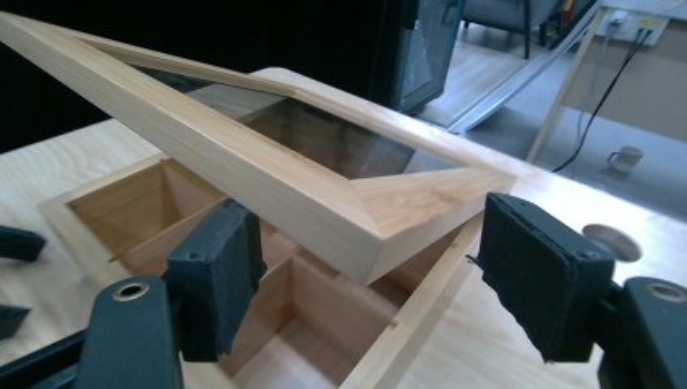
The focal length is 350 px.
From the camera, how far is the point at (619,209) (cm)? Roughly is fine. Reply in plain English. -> Relative to the camera, the point at (619,209) sits at a depth of 37 cm.
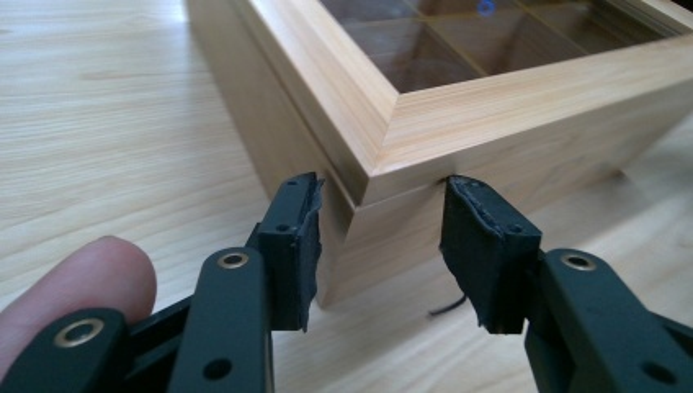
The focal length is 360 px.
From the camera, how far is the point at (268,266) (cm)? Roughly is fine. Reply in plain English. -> Relative to the camera, the point at (268,266) sits at a depth of 7 cm.
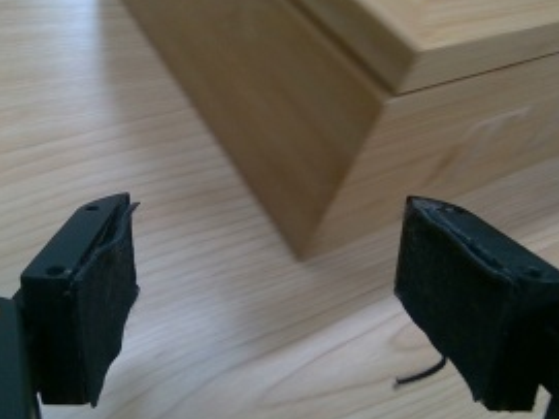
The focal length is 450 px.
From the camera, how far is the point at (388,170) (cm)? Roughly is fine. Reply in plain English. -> Relative to the camera, the point at (388,170) sits at a depth of 15 cm.
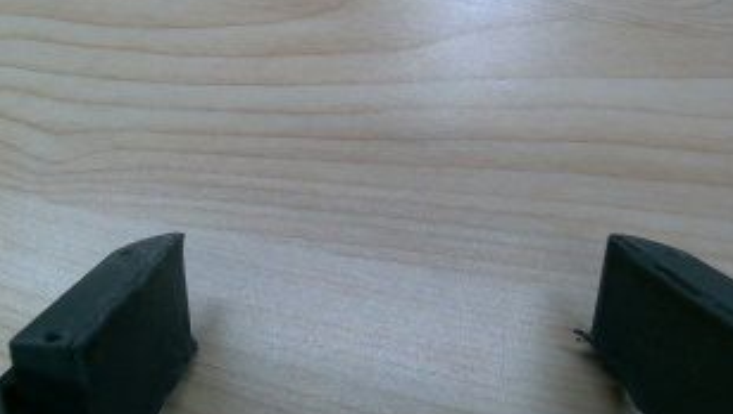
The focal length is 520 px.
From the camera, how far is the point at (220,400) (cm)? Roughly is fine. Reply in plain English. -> Relative to the camera, the point at (220,400) sits at a depth of 9 cm.
